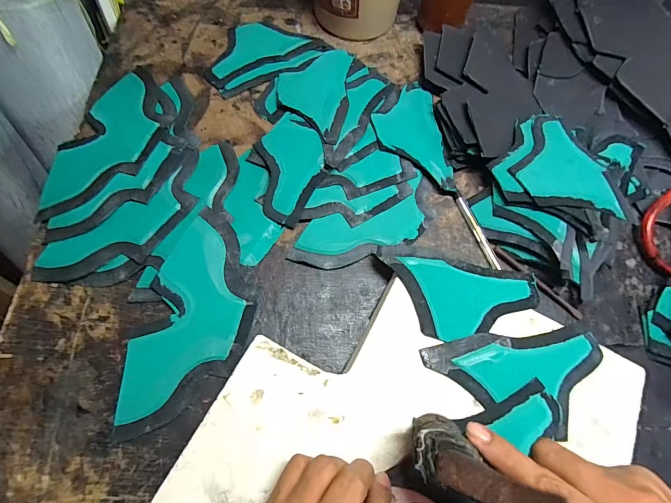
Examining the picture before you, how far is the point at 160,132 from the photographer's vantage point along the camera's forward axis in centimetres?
36.8

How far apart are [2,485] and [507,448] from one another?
342mm

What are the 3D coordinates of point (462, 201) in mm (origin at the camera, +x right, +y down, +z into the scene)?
(133, -53, 374)

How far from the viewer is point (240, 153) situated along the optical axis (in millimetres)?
375

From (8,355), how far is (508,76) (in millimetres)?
563

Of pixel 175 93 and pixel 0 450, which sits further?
pixel 175 93

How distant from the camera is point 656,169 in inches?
15.31

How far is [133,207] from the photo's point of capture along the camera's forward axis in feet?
1.098

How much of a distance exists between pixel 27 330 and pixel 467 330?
1.205 feet

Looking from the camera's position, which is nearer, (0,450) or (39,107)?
(0,450)

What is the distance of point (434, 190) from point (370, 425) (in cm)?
24.0

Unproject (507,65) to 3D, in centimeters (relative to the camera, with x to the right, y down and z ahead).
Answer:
(20.4, -22.0, 42.1)

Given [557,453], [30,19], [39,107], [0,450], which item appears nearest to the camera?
[557,453]

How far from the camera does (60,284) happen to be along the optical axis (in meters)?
0.312

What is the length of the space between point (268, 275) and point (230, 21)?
1.143 feet

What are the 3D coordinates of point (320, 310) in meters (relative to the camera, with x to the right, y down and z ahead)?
(-0.013, 0.053, 0.323)

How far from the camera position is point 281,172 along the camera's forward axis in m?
0.358

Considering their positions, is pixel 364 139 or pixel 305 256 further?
pixel 364 139

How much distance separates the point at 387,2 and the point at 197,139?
0.288m

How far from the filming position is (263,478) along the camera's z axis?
249mm

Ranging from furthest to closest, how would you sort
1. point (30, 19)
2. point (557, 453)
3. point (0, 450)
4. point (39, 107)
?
point (39, 107), point (30, 19), point (0, 450), point (557, 453)

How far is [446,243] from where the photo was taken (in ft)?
1.177

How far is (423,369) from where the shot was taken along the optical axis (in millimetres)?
286
